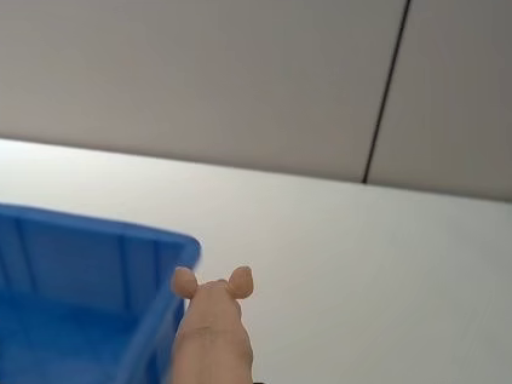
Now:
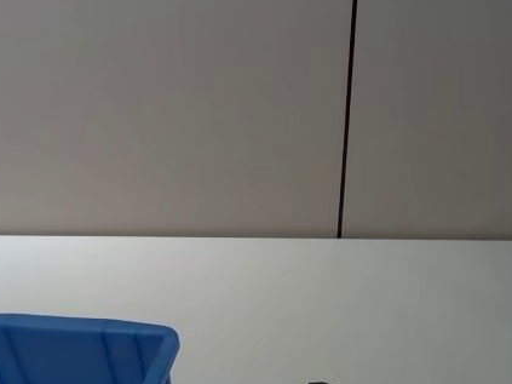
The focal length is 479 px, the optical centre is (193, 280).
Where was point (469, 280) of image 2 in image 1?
[493, 240]
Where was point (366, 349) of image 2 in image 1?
[383, 293]
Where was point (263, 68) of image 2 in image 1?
out of view
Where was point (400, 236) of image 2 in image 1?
[426, 190]
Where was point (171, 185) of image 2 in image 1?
[198, 105]
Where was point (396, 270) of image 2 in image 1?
[420, 222]
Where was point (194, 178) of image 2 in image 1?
[223, 100]
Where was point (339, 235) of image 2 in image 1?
[365, 180]
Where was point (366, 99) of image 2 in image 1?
[421, 34]
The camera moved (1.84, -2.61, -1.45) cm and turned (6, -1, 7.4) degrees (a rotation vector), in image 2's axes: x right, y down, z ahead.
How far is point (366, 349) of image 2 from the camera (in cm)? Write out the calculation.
Same point in image 1: (383, 293)
Lens distortion: small
Without the rotation = (383, 293) rotated by (-6, 1, -7.4) degrees = (397, 318)
Parallax in x = 397 - 366 = 31 px
Pixels from centre = 397 - 193 = 204 px
Depth = (focal length * move right - pixels from centre * move ahead) / parallax = (479 * 1.84 - 204 * (-1.45)) / 31 = (881.36 - (-295.8)) / 31 = 1177.16 / 31 = 38.0 cm
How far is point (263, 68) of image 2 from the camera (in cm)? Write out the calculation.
Same point in image 1: out of view, so can't triangulate
Estimated depth: about 45.5 cm
